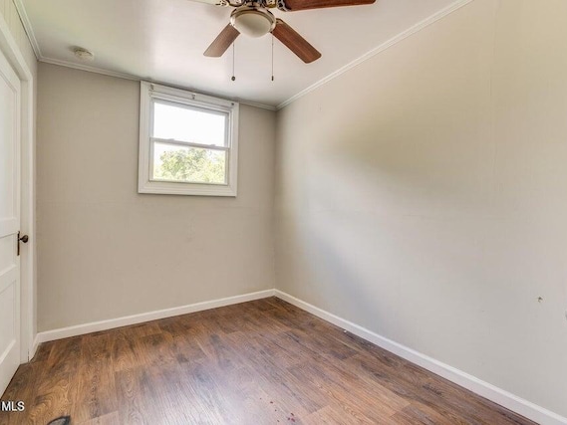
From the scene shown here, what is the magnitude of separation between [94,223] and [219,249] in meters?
1.28

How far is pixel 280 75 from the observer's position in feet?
9.52

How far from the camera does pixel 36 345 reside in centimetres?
248

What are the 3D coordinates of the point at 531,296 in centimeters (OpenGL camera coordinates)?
(138, -46, -159)

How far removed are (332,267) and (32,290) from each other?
2538 mm

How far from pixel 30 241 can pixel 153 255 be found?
102 centimetres

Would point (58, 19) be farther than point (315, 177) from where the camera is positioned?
No

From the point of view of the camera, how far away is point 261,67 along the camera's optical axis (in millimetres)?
2723

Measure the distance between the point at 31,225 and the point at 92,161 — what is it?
77 centimetres

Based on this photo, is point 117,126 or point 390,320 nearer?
point 390,320

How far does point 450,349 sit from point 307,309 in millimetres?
1611

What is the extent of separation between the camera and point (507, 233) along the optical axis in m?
1.67

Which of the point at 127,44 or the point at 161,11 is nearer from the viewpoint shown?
the point at 161,11

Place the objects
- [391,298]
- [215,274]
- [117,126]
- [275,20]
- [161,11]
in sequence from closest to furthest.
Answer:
1. [275,20]
2. [161,11]
3. [391,298]
4. [117,126]
5. [215,274]

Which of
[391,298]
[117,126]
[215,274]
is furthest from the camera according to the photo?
[215,274]

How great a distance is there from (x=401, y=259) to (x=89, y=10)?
2.83m

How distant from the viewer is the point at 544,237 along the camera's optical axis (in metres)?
1.54

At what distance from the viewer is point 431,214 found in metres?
2.05

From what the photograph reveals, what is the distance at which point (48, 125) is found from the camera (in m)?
2.60

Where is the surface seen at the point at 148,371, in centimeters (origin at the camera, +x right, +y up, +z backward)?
(-97, -115, -213)

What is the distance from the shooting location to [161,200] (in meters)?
3.14

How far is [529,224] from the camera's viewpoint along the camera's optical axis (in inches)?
62.3

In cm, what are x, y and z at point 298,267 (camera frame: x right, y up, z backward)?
(18, -65, -346)
